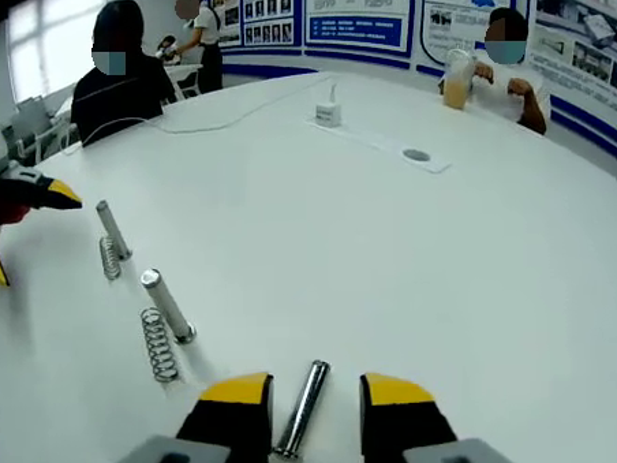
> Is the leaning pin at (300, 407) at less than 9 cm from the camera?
No.
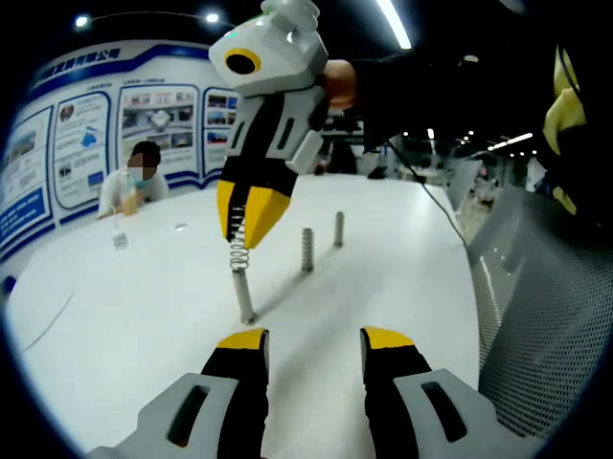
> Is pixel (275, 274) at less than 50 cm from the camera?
Yes.
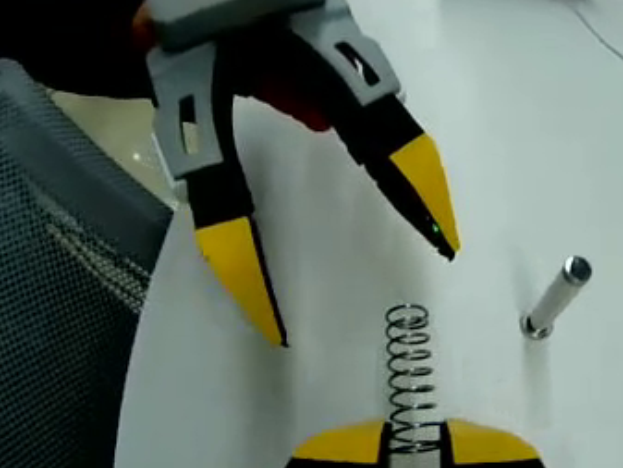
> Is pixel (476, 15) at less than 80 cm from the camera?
Yes.
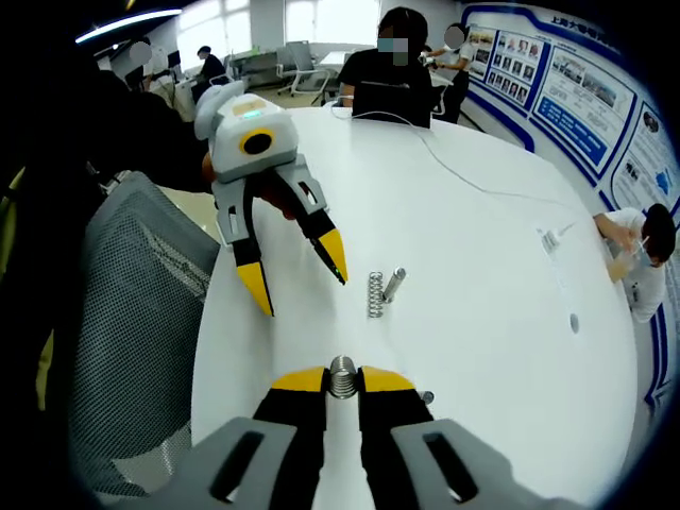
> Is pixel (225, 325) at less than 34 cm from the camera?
Yes.
